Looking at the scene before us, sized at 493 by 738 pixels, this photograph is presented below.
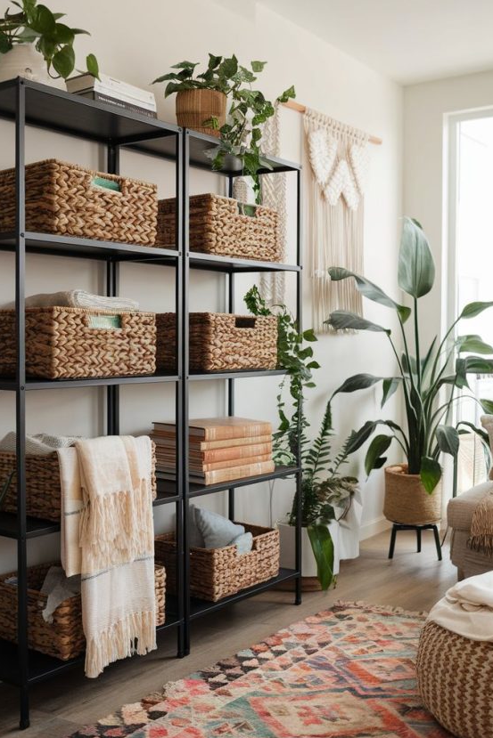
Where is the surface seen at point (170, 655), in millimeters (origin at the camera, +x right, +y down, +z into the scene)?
(-264, 1000, 2932)

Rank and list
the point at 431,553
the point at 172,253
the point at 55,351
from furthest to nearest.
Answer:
1. the point at 431,553
2. the point at 172,253
3. the point at 55,351

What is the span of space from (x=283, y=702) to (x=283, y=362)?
1.39m

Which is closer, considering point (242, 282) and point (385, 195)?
point (242, 282)

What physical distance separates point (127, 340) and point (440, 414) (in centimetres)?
281

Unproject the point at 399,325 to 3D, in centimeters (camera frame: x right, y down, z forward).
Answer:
(92, -26, 512)

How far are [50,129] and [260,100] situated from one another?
802 mm

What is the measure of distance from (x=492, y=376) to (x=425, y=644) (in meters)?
2.83

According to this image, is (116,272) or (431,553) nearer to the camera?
(116,272)

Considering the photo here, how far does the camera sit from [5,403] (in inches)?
108

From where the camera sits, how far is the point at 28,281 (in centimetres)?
281

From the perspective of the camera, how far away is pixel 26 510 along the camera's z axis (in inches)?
96.4

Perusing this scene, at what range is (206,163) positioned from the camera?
352 cm

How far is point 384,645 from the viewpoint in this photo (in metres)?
3.02

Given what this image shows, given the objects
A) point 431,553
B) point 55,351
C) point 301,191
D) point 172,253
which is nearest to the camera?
point 55,351

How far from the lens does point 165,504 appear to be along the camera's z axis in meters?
3.09

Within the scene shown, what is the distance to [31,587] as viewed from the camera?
9.10ft

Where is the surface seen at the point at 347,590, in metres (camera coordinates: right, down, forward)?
(0.44, 0.98, 3.73)

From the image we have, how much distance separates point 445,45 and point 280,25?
0.95 meters

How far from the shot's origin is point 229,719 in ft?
7.94

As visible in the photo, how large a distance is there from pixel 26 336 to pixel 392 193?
310 cm

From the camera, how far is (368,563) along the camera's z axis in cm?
422

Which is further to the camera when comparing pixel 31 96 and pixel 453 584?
pixel 453 584
